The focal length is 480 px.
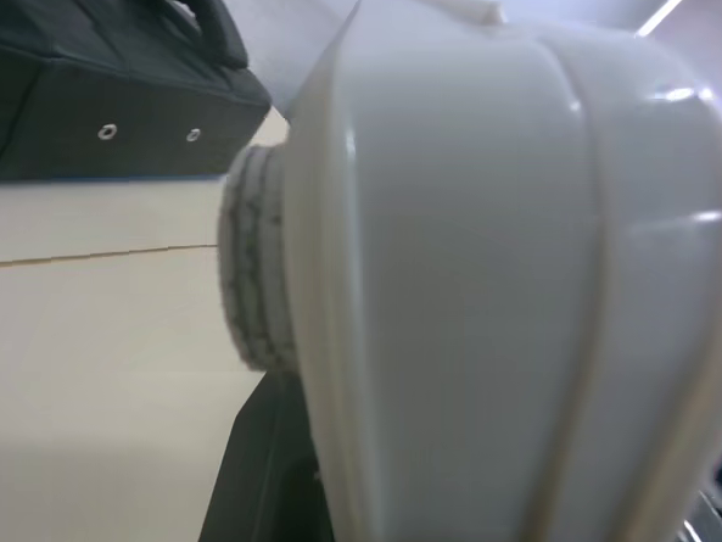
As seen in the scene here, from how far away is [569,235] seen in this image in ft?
0.167

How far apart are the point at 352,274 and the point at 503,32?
0.040 m

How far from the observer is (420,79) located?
0.056 metres

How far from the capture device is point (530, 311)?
0.051 m

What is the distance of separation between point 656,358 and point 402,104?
0.040 m

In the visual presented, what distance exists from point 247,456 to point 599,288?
4.8 centimetres

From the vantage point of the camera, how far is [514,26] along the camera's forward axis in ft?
0.220

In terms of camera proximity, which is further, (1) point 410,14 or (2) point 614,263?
(1) point 410,14

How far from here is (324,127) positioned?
0.054m

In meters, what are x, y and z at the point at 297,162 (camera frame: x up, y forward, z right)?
(0.013, 0.056, -0.007)

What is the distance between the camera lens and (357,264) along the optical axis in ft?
0.167

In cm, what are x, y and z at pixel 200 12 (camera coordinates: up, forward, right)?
(18.2, 33.6, -11.3)

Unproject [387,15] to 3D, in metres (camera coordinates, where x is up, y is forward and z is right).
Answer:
(0.037, 0.069, 0.004)

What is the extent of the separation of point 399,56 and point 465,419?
44mm

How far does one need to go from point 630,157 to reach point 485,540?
4.7 centimetres

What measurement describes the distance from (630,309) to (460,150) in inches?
0.98

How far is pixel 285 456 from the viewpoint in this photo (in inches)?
2.54

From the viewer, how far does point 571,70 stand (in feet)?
0.185

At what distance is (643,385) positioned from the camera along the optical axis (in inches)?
2.09
